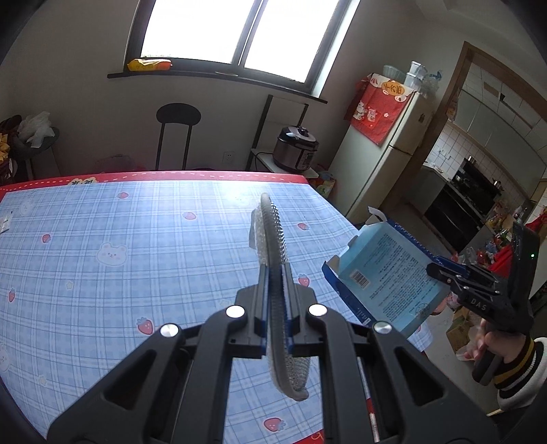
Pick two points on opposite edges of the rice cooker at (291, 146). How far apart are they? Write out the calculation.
Real span ≈ 26.1 cm
Edge pixels: (277, 141), (313, 156)
Span in the image = √((313 - 277)² + (156 - 141)²) = 39 px
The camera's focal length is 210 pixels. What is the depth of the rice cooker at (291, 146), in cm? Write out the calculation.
Depth = focal length · real span / span in the image = 210 · 26.1 / 39 = 140.5 cm
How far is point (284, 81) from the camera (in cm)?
139.5
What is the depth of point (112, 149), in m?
0.951
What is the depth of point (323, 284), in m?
0.412
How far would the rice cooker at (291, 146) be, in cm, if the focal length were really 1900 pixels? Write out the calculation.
Depth = focal length · real span / span in the image = 1900 · 26.1 / 39 = 1271.5 cm
